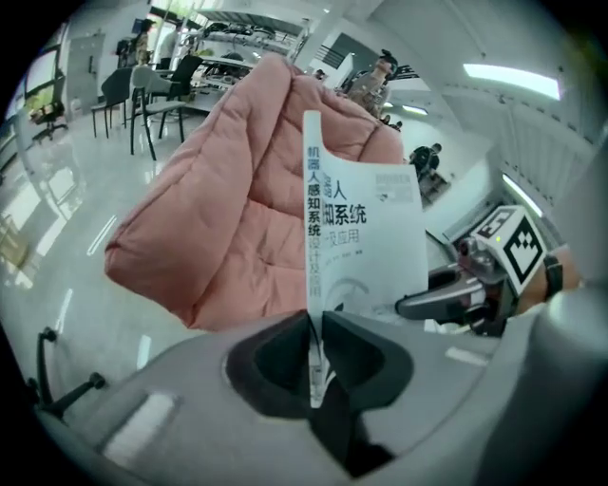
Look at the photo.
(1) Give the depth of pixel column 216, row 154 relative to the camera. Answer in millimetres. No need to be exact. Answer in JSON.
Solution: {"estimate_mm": 232}
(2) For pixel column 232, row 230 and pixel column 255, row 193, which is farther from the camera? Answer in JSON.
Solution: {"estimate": "pixel column 255, row 193"}
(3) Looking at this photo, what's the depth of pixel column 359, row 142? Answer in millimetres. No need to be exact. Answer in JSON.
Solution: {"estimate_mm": 478}
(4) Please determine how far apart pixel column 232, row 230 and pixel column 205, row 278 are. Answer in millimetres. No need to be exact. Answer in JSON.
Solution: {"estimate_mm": 116}
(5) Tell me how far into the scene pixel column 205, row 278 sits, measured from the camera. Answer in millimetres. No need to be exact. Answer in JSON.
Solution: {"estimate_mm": 239}
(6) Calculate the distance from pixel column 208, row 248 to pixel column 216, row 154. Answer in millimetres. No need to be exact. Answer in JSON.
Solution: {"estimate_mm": 189}
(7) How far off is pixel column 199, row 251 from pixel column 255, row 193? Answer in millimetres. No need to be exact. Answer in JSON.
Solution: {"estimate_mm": 251}
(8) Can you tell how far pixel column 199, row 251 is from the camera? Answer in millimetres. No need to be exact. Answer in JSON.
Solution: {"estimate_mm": 226}
